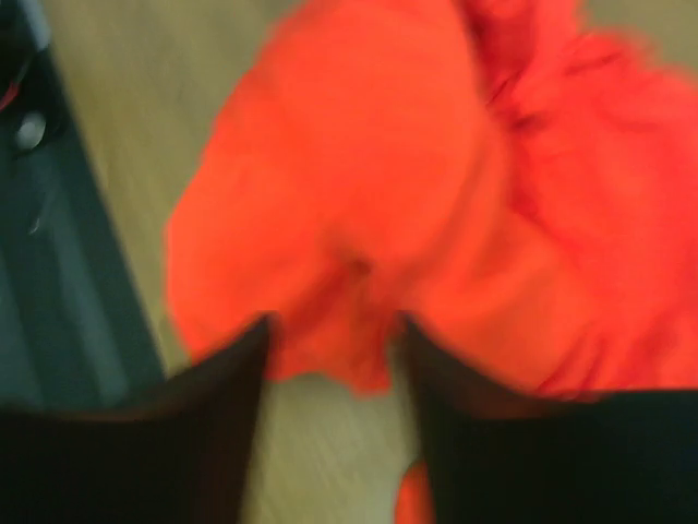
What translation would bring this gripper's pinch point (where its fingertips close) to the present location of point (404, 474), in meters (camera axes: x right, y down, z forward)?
(0.045, 0.138, 0.174)

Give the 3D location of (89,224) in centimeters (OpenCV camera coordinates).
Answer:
(-24.7, -3.9, 40.4)

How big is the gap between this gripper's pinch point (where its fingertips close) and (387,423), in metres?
0.210

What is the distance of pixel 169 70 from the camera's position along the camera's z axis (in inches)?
16.27

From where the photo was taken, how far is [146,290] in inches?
15.11

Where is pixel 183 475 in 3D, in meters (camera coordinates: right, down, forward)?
(-0.026, 0.032, 0.066)

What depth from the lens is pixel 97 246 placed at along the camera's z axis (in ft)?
1.309

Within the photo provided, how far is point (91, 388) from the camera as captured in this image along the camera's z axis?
1.245 feet

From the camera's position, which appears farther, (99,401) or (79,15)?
(79,15)

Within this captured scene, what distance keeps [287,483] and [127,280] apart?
226mm

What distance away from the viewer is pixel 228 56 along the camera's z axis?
0.403 metres

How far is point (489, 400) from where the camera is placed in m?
0.075

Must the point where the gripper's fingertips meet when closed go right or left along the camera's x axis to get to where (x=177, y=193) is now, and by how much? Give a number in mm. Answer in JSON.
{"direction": "left", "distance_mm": 153}

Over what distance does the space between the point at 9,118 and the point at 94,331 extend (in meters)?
0.246

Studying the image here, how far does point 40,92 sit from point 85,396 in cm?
31.0

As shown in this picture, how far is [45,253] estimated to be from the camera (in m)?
0.408

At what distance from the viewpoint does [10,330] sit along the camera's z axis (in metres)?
0.403

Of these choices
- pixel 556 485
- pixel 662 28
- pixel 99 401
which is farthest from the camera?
pixel 99 401

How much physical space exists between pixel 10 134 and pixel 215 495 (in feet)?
1.680

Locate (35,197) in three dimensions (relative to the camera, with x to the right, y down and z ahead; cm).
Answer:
(-31.2, -6.7, 42.0)

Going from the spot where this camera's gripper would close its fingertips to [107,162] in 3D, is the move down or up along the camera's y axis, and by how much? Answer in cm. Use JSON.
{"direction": "up", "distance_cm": 11.9}

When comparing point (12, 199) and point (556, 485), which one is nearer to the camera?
point (556, 485)

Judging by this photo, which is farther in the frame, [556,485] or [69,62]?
[69,62]

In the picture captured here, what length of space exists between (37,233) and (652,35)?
566mm

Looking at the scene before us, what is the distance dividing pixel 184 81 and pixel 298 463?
35.8 cm

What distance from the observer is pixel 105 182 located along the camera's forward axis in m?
0.409

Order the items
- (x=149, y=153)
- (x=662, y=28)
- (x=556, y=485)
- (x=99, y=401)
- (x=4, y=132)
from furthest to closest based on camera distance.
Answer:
1. (x=4, y=132)
2. (x=149, y=153)
3. (x=99, y=401)
4. (x=662, y=28)
5. (x=556, y=485)
